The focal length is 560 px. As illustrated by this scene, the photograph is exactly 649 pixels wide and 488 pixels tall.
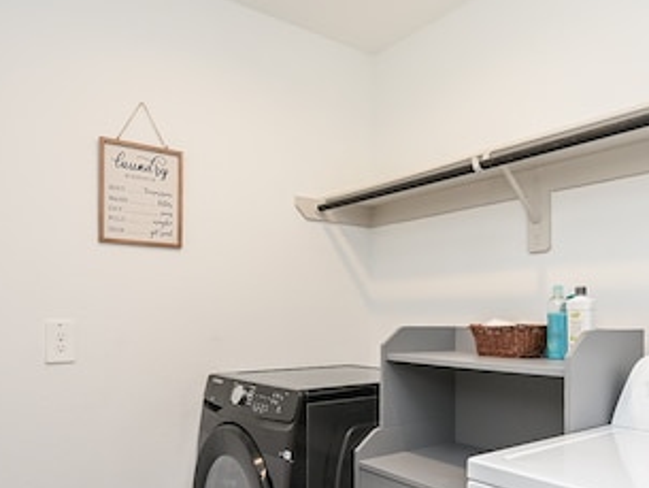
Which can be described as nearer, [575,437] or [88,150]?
[575,437]

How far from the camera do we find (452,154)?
2297 mm

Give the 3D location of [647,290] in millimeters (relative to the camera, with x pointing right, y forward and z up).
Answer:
(964, 1554, -140)

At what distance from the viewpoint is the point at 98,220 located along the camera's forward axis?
203 cm

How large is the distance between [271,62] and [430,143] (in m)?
0.74

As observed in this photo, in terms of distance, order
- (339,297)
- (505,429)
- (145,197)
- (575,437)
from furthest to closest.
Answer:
(339,297)
(145,197)
(505,429)
(575,437)

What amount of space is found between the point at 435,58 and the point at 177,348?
1.56 metres

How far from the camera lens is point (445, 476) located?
4.87 feet

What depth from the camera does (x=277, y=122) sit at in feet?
8.12

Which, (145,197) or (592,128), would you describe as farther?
(145,197)

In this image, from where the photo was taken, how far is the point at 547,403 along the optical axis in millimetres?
1695

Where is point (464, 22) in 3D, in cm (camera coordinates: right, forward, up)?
(57, 229, 85)

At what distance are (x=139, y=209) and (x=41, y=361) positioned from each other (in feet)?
1.94

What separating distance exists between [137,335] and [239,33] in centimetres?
125

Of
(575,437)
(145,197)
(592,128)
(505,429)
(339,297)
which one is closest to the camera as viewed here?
(575,437)

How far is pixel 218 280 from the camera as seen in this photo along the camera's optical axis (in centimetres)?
224

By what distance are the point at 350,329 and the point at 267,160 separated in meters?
0.81

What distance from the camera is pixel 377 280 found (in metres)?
2.62

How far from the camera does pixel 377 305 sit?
259cm

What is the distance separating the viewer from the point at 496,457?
1.03 m

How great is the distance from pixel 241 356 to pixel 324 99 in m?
1.19

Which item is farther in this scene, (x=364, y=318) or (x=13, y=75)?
(x=364, y=318)

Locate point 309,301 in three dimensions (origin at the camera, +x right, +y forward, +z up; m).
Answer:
(-0.05, 2.45, -0.26)
